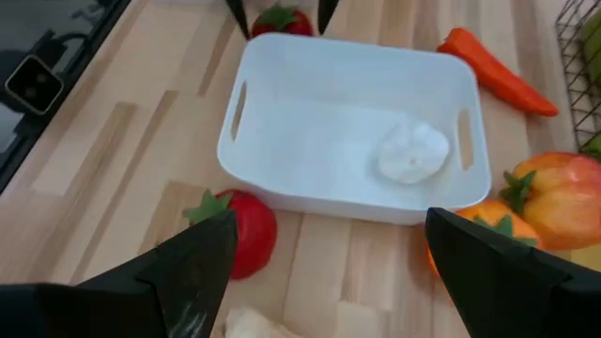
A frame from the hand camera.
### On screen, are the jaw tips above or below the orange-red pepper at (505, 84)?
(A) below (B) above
(A) below

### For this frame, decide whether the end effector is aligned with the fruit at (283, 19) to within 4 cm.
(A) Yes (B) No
(B) No

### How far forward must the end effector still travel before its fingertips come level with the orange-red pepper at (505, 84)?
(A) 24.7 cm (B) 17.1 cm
(A) 24.7 cm

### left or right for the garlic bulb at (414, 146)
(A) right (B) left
(A) right

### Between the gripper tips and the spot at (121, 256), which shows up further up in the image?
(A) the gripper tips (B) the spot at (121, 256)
(A) the gripper tips

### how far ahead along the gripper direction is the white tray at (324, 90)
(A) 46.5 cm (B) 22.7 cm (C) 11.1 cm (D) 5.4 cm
(B) 22.7 cm

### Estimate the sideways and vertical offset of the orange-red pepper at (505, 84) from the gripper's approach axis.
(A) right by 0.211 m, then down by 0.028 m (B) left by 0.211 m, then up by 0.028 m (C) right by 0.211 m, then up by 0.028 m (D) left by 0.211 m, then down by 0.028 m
(C) right by 0.211 m, then up by 0.028 m

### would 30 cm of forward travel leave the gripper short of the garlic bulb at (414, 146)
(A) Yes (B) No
(B) No

